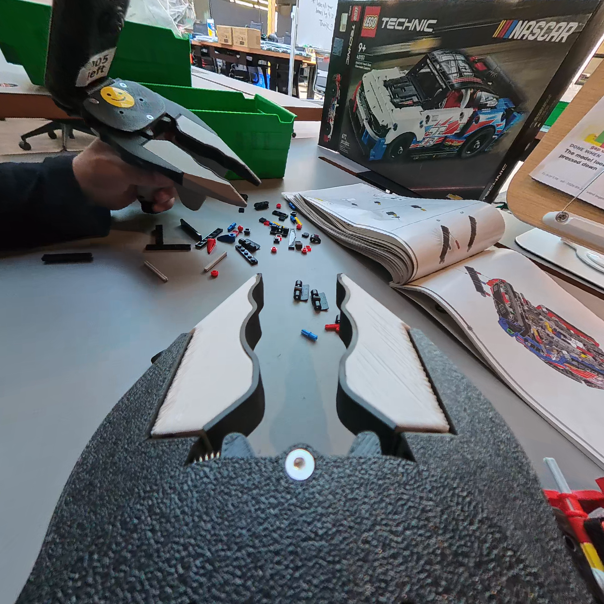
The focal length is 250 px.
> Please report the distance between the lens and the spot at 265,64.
Around 2720 millimeters.
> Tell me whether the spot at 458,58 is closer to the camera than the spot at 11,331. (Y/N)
N.
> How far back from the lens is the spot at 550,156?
Around 325 millimeters.
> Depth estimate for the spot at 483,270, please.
Around 297 millimeters.
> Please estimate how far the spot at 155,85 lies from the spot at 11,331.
Around 493 millimeters.
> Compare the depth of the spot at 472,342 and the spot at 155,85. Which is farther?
The spot at 155,85.
